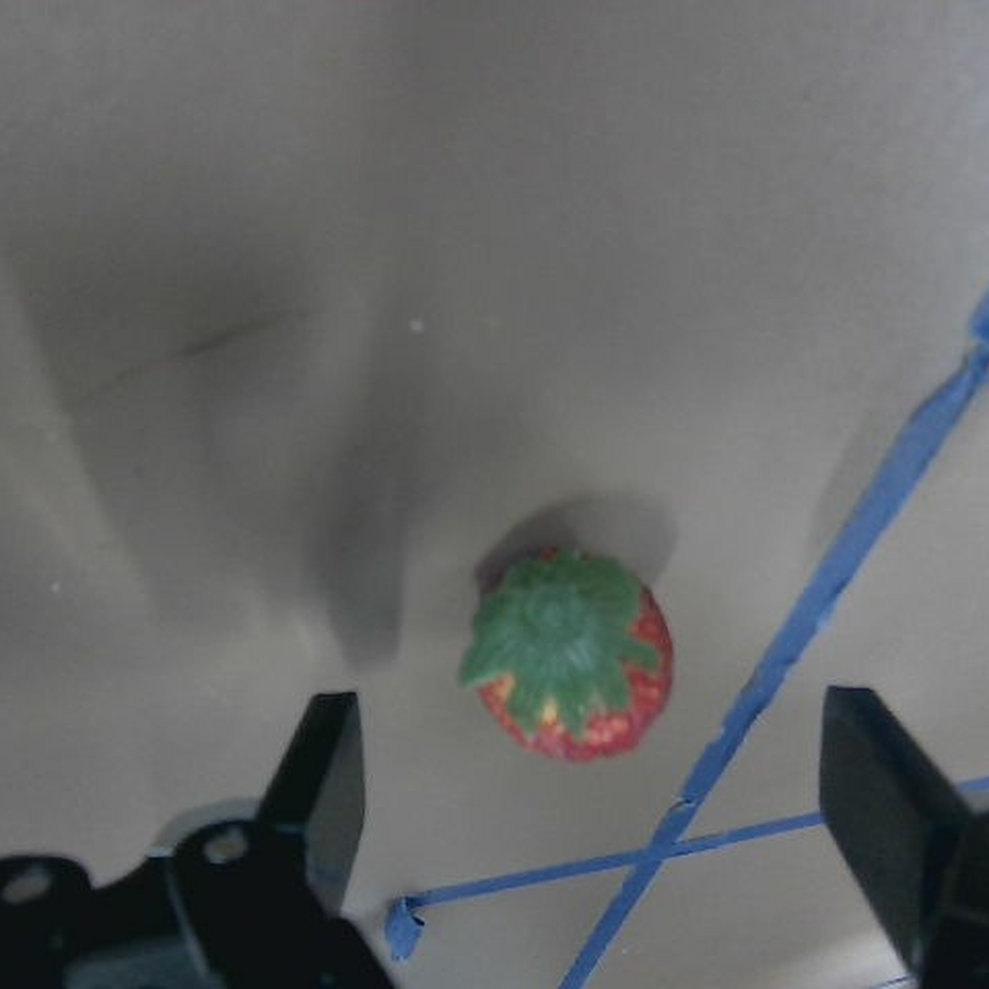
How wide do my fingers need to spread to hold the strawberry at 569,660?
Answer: 3.0 cm.
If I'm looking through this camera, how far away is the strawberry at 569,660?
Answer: 13.6 cm.
